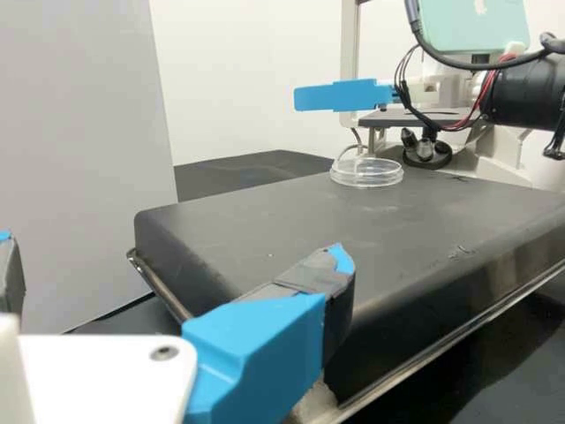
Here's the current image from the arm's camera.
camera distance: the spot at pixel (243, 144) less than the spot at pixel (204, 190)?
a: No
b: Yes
a
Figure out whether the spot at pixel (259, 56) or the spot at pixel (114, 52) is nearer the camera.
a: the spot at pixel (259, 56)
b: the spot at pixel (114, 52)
b
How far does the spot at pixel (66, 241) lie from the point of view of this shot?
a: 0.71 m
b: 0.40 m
b
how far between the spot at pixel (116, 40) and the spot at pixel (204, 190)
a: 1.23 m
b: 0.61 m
b
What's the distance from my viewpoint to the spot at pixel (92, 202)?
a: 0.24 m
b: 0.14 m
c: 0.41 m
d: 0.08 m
c
